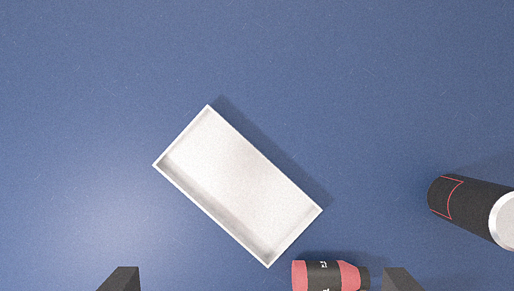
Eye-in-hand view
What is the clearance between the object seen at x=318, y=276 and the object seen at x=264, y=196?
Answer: Approximately 0.021m
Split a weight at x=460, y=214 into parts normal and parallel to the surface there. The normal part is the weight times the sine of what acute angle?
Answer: Approximately 0 degrees
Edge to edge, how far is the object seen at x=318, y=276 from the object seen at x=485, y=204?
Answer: Approximately 0.122m
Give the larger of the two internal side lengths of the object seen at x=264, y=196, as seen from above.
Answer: Approximately 0.203m
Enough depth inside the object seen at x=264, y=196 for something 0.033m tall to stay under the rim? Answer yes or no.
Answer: No
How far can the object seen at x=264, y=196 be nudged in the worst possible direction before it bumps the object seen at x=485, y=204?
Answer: Approximately 0.153m
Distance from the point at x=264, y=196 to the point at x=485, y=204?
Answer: Approximately 0.257m
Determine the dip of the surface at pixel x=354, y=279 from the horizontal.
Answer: Approximately 33 degrees
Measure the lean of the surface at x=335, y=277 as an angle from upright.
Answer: Approximately 63 degrees
